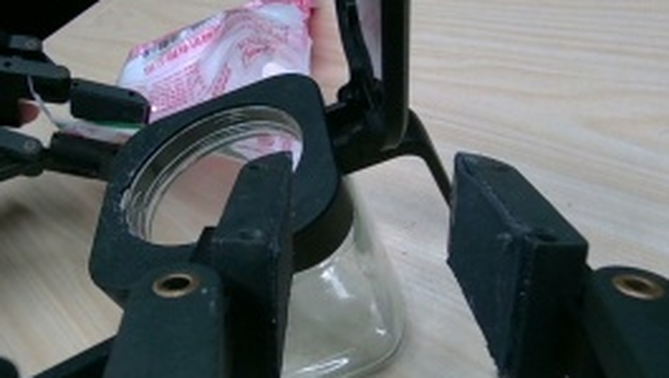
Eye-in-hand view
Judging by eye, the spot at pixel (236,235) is 7.4 cm from the camera.
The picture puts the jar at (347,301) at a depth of 21.0 cm.
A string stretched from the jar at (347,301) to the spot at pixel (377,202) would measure 5.1 cm.
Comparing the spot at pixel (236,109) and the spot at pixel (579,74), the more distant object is the spot at pixel (579,74).
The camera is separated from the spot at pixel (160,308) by 6.6 cm.
